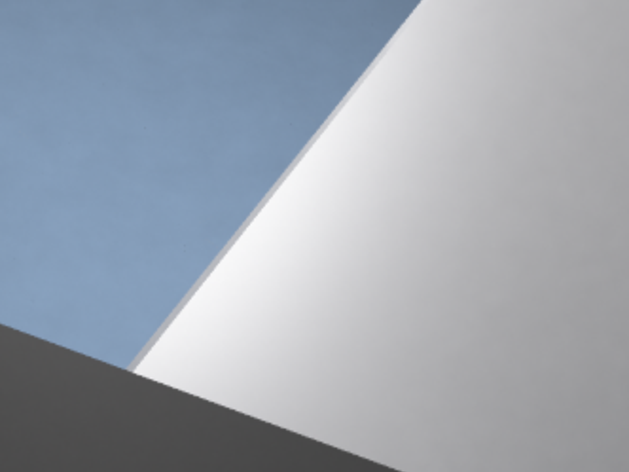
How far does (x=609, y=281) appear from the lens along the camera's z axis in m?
0.244

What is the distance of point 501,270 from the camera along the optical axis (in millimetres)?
237

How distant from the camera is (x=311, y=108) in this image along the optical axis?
141.0 cm

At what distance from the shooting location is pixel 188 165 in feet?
4.183

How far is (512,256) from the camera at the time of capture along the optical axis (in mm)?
241

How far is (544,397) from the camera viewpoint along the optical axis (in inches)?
8.53

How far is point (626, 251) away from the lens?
25.3 cm

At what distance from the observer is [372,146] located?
0.252 metres

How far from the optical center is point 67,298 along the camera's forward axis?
1092 mm
